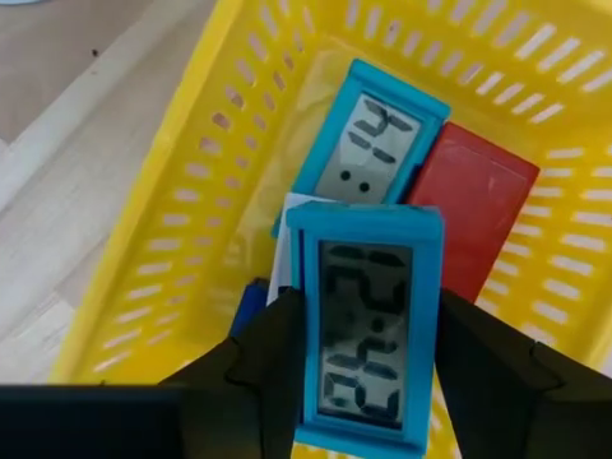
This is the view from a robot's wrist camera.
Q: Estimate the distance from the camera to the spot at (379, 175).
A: 5 inches
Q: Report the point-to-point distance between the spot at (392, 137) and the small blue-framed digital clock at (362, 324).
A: 2 inches
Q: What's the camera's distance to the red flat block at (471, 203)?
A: 5 inches
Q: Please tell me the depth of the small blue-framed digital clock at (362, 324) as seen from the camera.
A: 4 inches
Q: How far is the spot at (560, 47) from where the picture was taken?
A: 4 inches
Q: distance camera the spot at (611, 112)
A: 4 inches
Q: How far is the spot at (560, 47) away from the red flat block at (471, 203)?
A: 2 inches
